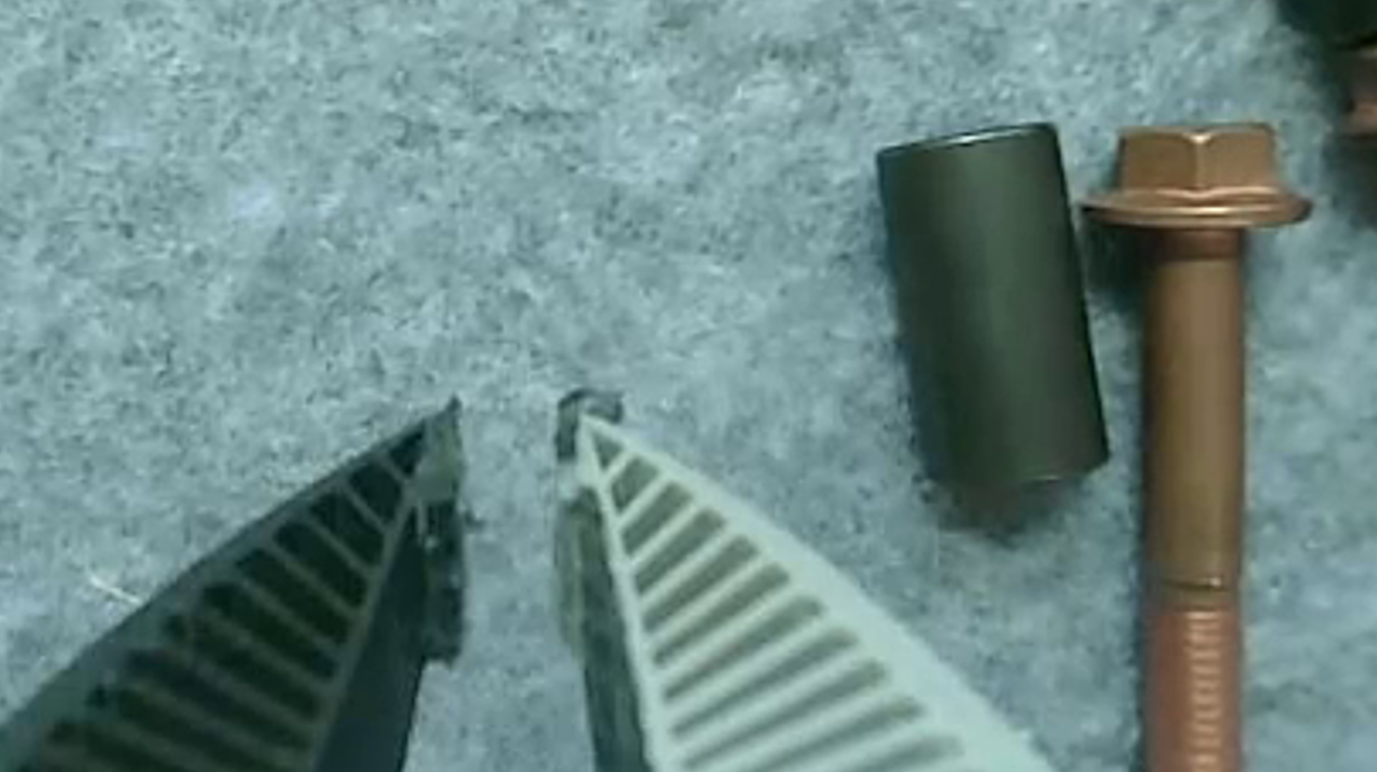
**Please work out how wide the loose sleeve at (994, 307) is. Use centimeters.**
1.7 centimeters wide.

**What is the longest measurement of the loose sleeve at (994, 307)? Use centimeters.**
3.4 centimeters or so.

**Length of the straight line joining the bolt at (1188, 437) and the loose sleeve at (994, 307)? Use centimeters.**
Best guess: 2.4 centimeters.

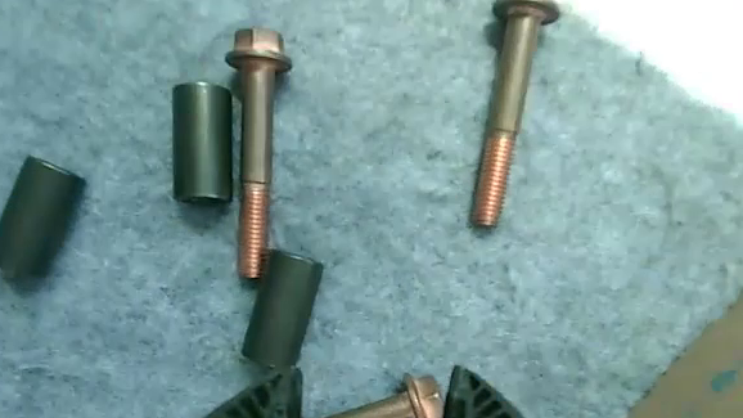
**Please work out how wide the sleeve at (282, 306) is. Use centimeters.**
1.6 centimeters wide.

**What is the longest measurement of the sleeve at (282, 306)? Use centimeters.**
3.5 centimeters or so.

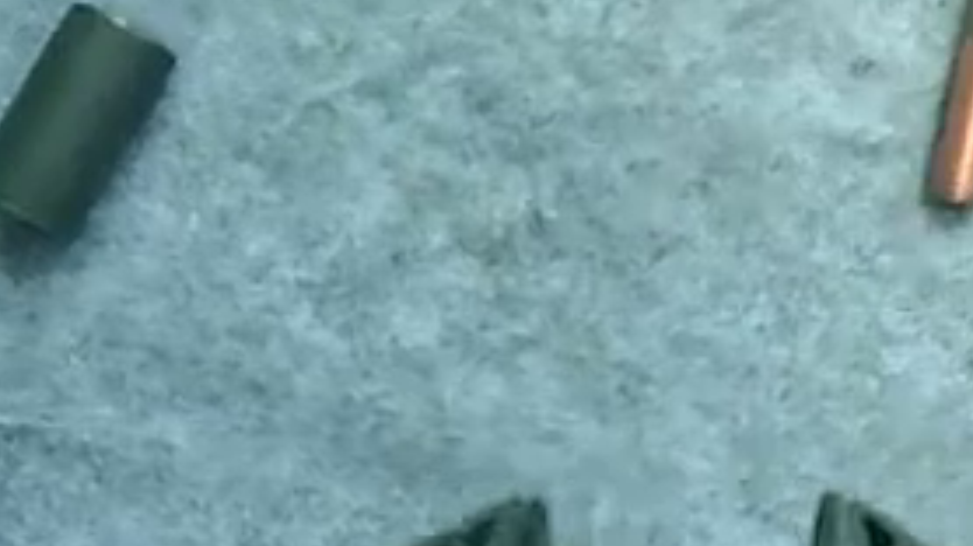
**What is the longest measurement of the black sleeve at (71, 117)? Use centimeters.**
3.3 centimeters or so.

